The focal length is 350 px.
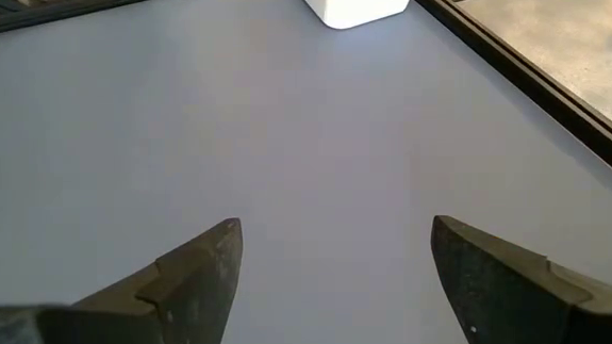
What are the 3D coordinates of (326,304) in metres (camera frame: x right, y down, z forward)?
(0.015, 0.098, 0.254)

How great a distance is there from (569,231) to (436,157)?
123 mm

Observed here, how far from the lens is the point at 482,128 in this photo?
1.163ft

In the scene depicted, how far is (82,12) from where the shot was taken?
47.0 centimetres

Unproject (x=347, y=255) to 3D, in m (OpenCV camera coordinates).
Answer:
(0.033, 0.067, 0.276)

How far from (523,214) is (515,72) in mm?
181

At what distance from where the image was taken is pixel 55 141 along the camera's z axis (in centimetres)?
34.3

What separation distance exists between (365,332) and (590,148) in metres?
0.290

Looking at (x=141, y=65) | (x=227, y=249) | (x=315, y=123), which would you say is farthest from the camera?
(x=141, y=65)

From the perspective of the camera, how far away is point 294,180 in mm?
317

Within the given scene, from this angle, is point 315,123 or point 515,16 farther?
point 515,16

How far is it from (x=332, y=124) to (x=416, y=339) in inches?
8.26

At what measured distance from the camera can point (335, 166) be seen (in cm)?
32.6

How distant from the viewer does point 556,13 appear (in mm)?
2138

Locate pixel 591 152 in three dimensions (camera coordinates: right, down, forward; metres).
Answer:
(0.277, -0.018, 0.337)

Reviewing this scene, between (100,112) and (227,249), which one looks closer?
(227,249)

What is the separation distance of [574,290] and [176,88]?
395mm

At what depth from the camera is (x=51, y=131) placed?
350 millimetres

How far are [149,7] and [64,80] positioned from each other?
0.163 metres

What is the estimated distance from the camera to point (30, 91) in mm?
385

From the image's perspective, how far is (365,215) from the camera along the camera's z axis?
29.6 cm

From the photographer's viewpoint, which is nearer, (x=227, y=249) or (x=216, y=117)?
(x=227, y=249)

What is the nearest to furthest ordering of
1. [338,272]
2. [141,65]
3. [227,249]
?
[227,249] → [338,272] → [141,65]
